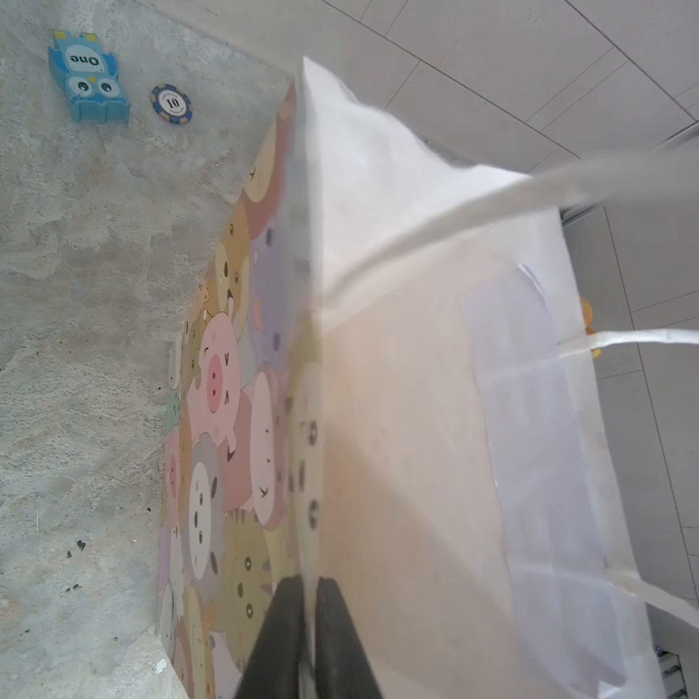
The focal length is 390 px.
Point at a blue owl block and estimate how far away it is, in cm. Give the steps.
Pixel: (84, 69)
Endpoints: (74, 35), (99, 121)
Apparent span = sqrt((99 - 74)^2 + (121 - 35)^2) = 90 px
True span ≈ 7.5 cm
Distance = focal length * true span / apparent span = 390 * 7.5 / 90 = 32.5 cm
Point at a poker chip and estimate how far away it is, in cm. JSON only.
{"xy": [169, 100], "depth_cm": 38.9}
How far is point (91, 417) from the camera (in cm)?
29.7
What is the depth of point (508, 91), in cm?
57.1
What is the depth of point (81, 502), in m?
0.283
